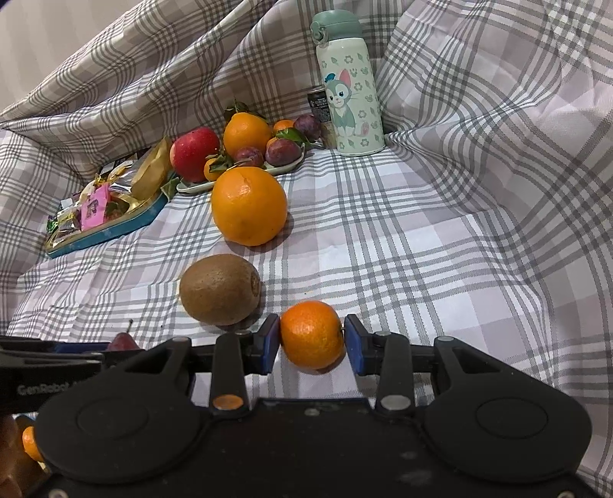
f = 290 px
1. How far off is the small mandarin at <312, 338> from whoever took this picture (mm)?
Roughly 126 millimetres from the viewpoint.
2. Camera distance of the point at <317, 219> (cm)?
It's about 27.1 centimetres away.
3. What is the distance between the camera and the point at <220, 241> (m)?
Roughly 0.270 metres from the viewpoint.
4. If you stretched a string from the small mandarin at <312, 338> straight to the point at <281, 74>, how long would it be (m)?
0.392 metres or so.
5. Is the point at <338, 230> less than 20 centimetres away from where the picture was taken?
no
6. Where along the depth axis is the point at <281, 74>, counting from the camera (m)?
Maybe 0.368 metres.
